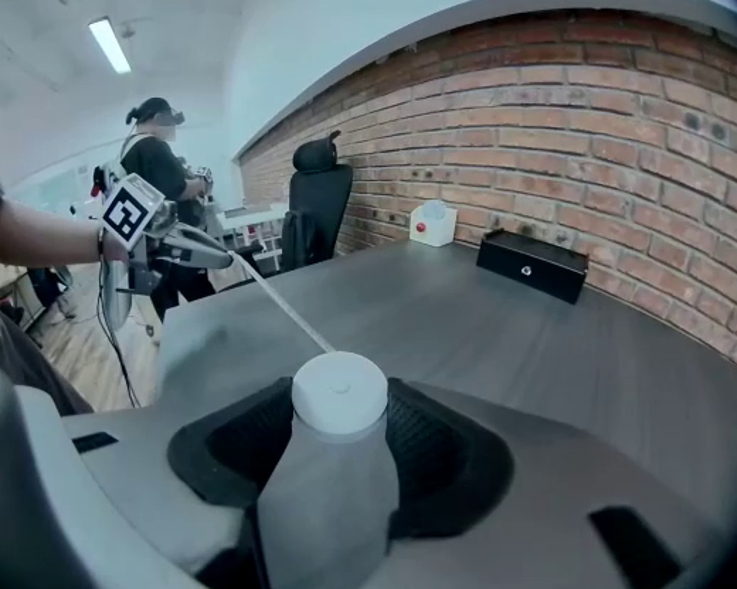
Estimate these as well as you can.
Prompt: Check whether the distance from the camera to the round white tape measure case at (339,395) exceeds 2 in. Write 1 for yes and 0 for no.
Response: 1

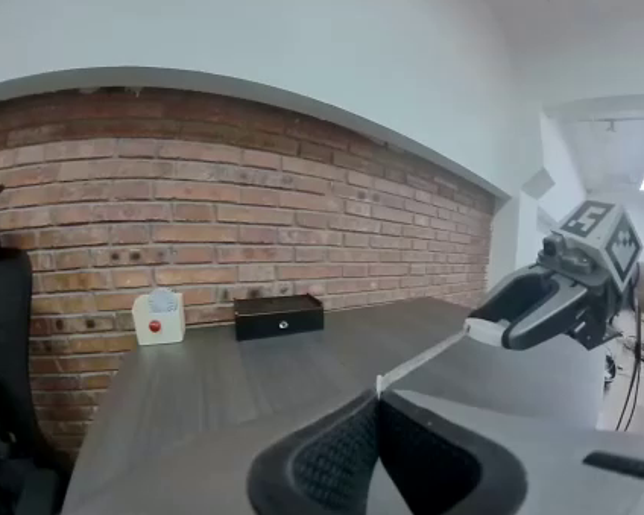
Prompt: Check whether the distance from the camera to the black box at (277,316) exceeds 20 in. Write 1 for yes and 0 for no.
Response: 1

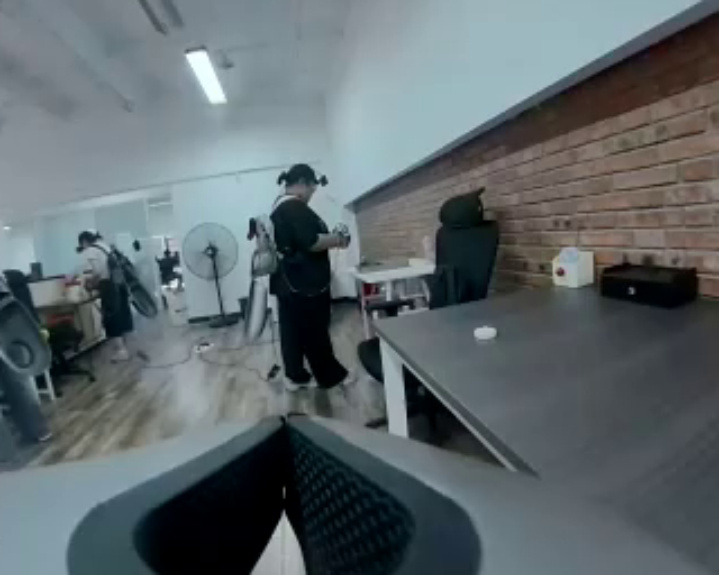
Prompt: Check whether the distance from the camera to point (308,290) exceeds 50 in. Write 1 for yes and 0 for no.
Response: 1

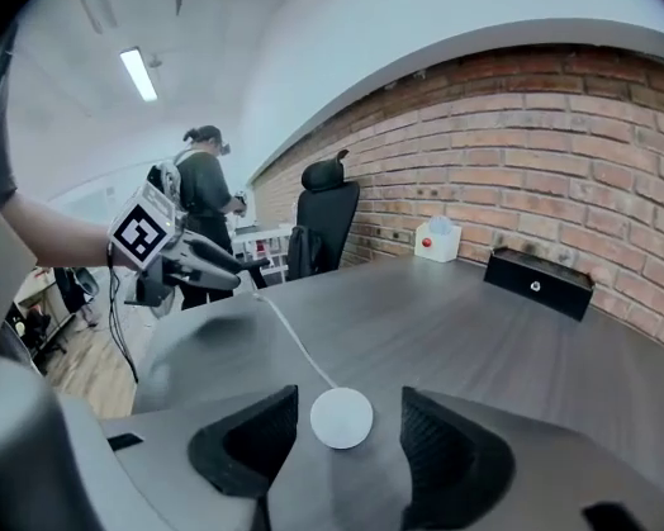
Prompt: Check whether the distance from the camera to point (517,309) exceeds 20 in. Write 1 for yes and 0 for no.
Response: 0

